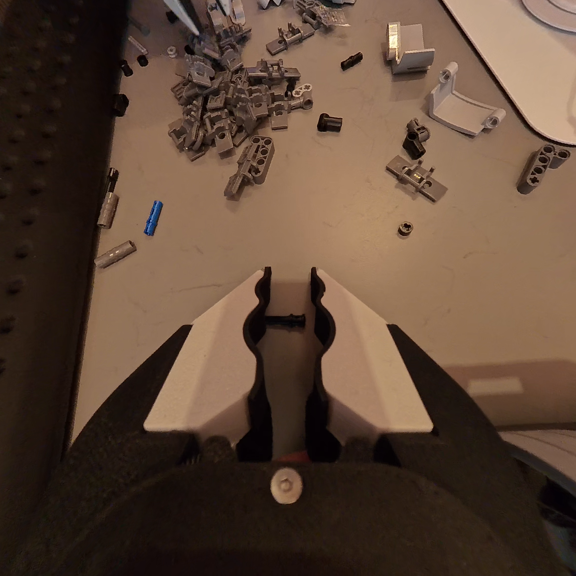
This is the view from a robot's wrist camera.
### From the camera, how far is the spot at pixel (410, 43)? Report lengths in cm. Number only.
20.3

### What's the depth to the spot at pixel (553, 352)? Report lengths in cm. Number only.
13.5

### Between the spot at pixel (406, 231) and the spot at pixel (432, 385), which is nearer the lens?
spot at pixel (432, 385)

### The spot at pixel (432, 385) and the spot at pixel (458, 44): distance? Report lengths in cm. Number only.
25.4

